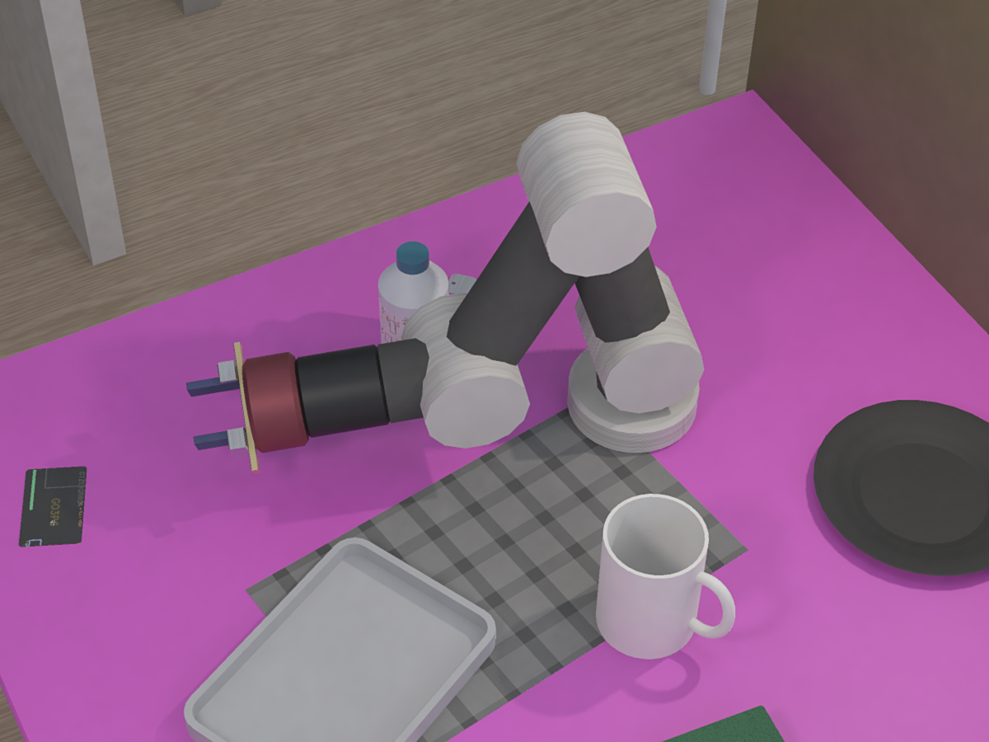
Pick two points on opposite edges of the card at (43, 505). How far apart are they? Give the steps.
True size: about 5.4 cm
Edge pixels: (22, 504), (83, 508)
Size in pixels = sqrt((83 - 22)^2 + (508 - 504)^2) = 61 px
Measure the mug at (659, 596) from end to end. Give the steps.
True size: about 13.7 cm
Edge pixels: (626, 500), (678, 650)
Size in pixels = sqrt((678 - 626)^2 + (650 - 500)^2) = 159 px
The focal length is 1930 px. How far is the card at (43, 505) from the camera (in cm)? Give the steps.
Depth = focal length * true size / size in pixels = 1930 * 5.4 / 61 = 170.9 cm
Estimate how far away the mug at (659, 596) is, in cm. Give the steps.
Depth = focal length * true size / size in pixels = 1930 * 13.7 / 159 = 166.3 cm
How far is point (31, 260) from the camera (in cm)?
302.4
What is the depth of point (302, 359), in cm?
164.2
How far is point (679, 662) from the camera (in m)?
1.598
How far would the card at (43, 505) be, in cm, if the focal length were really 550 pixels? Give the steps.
Depth = focal length * true size / size in pixels = 550 * 5.4 / 61 = 48.7 cm
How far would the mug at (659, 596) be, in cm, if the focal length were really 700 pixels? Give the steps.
Depth = focal length * true size / size in pixels = 700 * 13.7 / 159 = 60.3 cm
